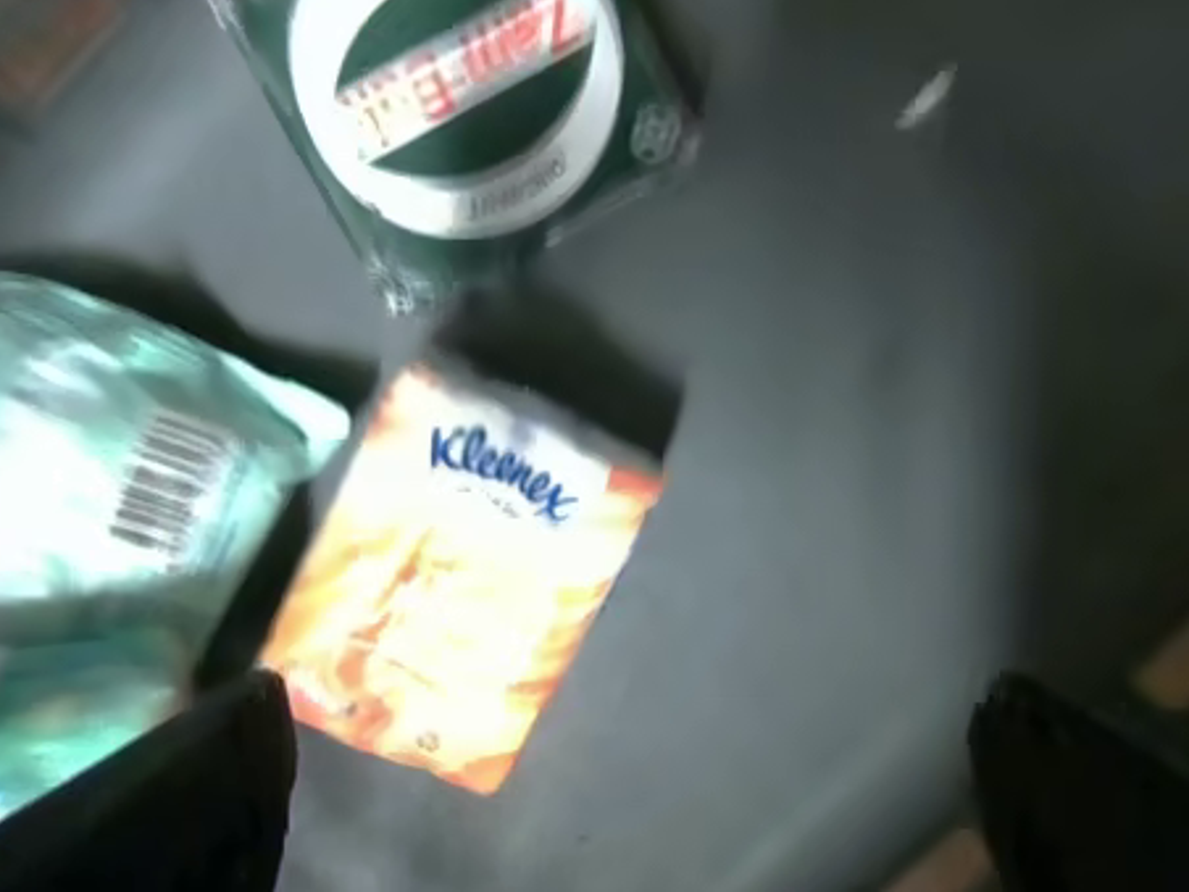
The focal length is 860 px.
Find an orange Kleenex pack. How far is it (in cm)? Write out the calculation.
Position in the image: (466, 577)
Opposite edges: (364, 750), (540, 397)
Apparent span = sqrt((540 - 364)^2 + (750 - 397)^2) = 394 px
True span ≈ 7.6 cm
Depth = focal length * true span / apparent span = 860 * 7.6 / 394 = 16.6 cm
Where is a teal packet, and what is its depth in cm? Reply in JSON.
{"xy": [30, 509], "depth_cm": 14.7}
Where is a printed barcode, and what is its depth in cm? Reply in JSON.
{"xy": [169, 480], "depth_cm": 15.3}
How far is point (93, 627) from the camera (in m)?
0.152
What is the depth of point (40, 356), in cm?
14.8
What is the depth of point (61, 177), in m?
0.160
